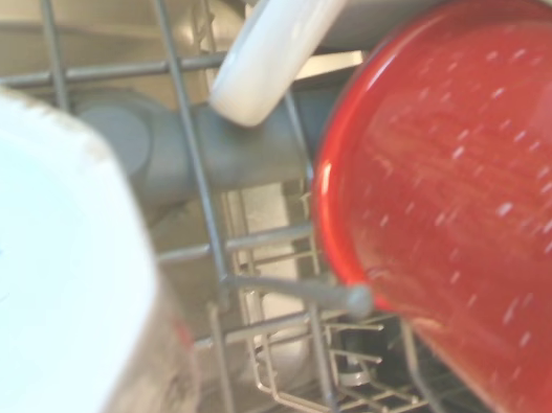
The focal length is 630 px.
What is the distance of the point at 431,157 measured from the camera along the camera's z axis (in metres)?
0.130

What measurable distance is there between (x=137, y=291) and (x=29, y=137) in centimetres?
2.5

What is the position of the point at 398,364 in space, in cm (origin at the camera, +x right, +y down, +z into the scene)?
(10.9, 14.0, 55.2)

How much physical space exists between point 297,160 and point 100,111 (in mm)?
59

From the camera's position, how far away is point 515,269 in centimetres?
10.5

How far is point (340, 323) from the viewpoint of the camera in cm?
55.3

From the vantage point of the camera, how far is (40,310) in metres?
0.073

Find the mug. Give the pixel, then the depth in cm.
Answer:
[483, 220], 11.4 cm

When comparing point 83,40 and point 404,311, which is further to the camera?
point 83,40

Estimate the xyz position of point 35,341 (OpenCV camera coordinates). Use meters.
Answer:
(-0.027, 0.015, 0.071)

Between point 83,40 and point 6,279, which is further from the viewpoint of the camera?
point 83,40

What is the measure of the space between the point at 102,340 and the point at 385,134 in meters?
0.091

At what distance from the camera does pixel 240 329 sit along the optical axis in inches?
7.88

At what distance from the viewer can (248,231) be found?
1.655 feet

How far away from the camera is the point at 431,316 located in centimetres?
12.7

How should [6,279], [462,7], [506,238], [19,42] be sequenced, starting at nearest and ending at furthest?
[6,279]
[506,238]
[462,7]
[19,42]

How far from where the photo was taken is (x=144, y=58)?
1.644 ft
